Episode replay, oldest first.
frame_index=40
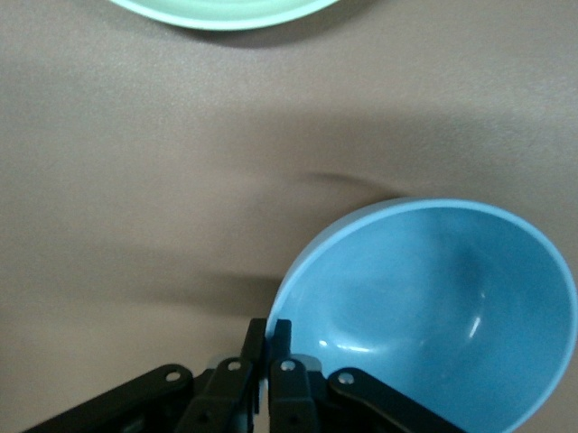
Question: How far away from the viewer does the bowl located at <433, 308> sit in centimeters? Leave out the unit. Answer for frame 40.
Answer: 19.3

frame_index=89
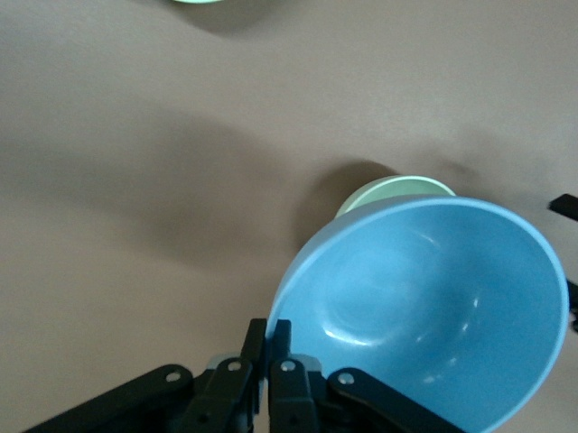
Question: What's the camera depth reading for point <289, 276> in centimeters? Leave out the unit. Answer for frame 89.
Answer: 13.9

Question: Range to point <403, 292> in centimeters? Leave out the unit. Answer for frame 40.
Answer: 19.3

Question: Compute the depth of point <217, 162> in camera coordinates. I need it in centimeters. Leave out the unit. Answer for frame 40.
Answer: 18.1

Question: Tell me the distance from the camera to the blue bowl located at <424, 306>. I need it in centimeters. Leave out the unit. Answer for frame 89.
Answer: 19.7

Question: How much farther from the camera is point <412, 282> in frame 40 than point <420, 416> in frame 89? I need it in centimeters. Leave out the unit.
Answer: 9.8

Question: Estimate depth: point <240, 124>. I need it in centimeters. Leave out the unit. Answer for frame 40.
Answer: 17.5

